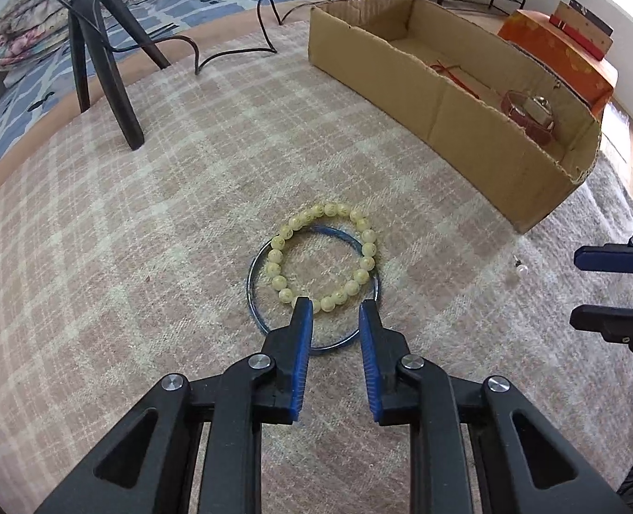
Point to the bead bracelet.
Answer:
(323,258)

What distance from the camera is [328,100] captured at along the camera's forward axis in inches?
8.25

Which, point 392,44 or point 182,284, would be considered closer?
point 182,284

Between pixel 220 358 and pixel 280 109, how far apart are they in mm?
182

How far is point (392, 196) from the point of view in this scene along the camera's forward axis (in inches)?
6.75

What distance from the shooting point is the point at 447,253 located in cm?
15.7

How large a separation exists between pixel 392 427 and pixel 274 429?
0.06 metres

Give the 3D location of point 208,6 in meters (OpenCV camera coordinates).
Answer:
(-0.232, -0.496, 0.377)

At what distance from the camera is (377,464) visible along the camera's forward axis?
0.11 metres

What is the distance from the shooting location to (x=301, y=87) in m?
0.22

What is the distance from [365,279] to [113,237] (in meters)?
0.16

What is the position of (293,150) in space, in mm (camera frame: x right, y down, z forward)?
(-17, -72, 185)

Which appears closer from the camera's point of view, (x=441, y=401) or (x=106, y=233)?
(x=441, y=401)

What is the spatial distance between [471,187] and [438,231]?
51mm

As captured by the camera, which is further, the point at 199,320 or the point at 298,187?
the point at 298,187

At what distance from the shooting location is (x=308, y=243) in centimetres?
15.9

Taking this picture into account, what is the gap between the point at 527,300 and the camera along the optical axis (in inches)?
5.78

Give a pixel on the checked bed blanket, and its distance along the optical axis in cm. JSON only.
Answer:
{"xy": [147, 221], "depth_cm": 16.0}

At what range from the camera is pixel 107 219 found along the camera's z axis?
0.524ft

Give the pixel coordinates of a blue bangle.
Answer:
[256,266]
